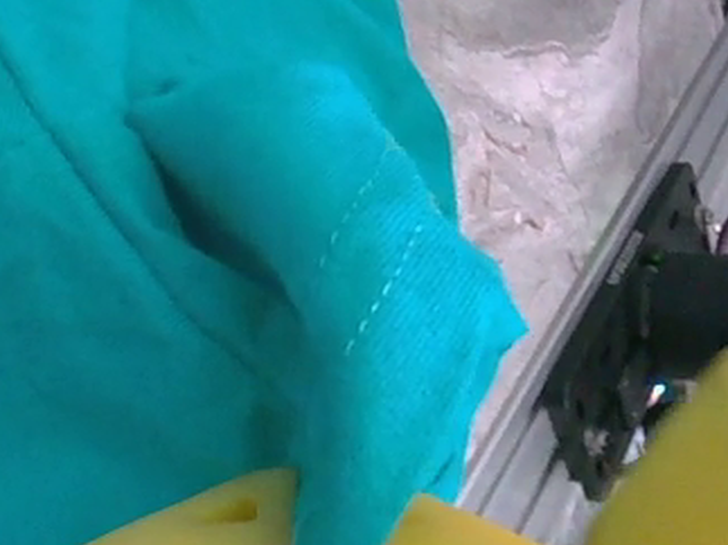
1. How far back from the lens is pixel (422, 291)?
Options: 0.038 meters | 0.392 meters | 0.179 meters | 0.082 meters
0.082 meters
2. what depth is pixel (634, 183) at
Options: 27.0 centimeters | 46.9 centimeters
46.9 centimeters
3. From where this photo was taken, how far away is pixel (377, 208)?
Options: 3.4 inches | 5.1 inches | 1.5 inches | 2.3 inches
3.4 inches
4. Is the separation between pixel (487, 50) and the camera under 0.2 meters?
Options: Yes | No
No
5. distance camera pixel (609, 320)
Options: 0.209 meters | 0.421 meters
0.421 meters
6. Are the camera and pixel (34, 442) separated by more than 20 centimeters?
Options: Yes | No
No
